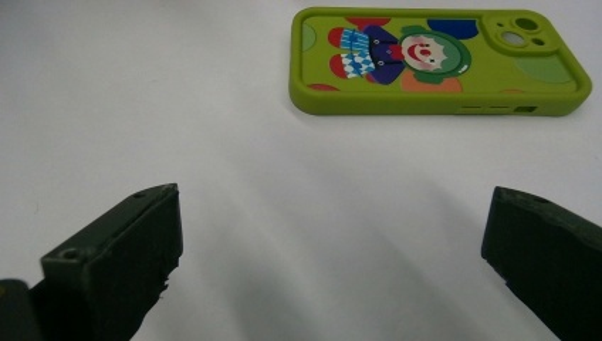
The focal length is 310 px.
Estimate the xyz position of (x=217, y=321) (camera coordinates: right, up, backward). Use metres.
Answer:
(-0.030, -0.054, -0.110)

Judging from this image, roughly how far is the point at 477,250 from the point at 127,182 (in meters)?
0.153

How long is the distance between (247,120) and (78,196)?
0.084 metres

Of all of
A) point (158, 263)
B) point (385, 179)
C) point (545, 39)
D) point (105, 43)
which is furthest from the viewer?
point (105, 43)

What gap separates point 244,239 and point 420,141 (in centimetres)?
9.5

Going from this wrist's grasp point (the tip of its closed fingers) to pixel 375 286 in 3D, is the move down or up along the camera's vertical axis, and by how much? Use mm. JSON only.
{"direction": "down", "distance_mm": 37}

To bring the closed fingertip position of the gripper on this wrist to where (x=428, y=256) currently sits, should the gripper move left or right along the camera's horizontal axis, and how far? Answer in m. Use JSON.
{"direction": "right", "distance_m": 0.041}

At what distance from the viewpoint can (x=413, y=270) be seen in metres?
0.118

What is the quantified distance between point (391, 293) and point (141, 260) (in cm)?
8.7

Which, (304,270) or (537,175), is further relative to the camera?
(537,175)

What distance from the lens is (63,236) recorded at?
127 mm

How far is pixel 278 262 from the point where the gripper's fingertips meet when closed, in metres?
0.035

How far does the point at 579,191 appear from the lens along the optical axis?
13.5 cm

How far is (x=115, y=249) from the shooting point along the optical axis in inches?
2.32

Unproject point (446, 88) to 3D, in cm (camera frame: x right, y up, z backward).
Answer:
(7.3, 4.1, -15.4)

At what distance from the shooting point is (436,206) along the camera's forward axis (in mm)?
132

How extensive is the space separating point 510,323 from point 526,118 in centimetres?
10.3

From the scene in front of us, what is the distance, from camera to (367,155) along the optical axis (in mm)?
146

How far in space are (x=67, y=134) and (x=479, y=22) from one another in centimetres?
23.7

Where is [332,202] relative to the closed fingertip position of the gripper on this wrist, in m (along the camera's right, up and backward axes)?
(0.005, -0.007, -0.021)

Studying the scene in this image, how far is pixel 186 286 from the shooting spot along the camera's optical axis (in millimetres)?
116

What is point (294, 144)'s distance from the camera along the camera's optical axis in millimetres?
150

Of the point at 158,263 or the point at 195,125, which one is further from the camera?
the point at 195,125

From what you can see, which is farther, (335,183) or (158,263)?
(335,183)

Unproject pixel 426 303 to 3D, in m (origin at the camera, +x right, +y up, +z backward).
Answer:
(0.046, -0.048, -0.112)

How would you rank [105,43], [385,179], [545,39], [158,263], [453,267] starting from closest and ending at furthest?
[158,263]
[453,267]
[385,179]
[545,39]
[105,43]

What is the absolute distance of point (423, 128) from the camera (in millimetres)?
154
